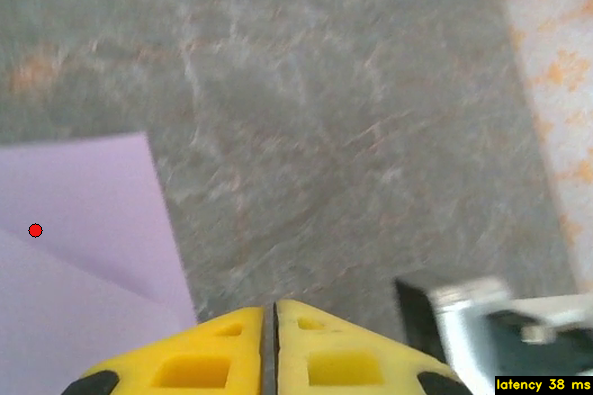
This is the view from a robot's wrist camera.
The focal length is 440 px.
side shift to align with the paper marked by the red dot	6.9 cm to the left.
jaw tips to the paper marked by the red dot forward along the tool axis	3.8 cm.
